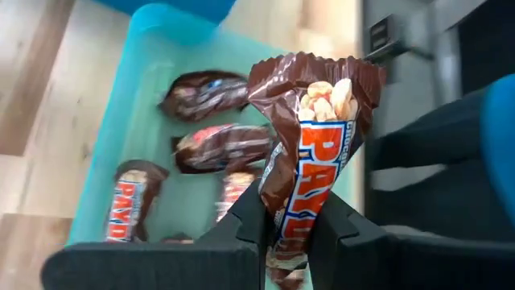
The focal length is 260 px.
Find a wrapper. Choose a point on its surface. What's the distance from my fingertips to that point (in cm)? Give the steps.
Where the fingertips would meet: at (283, 192), depth ≈ 11.0 cm
Wrapper: at (226, 146), depth ≈ 23.1 cm
Forward = object depth − fingertip depth = 23.1 − 11.0 = 12.1 cm
Right of the fingertips ≈ -3.9 cm
Down from the fingertips ≈ -2.0 cm
Distance = √(forward² + right² + down²) = √(12.1² + (-3.9)² + (-2.0)²) = 12.9 cm
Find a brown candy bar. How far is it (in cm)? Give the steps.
Location: (208, 92)
Opposite edges: (200, 72), (205, 117)
Size in the image = √((205 − 200)² + (117 − 72)²) = 45 px
Actual size ≈ 3.9 cm
Distance from the camera = focal length × actual size / size in the image = 260 × 3.9 / 45 = 22.5 cm
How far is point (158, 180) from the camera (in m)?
0.20
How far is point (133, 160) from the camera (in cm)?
20.7
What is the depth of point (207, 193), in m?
0.23
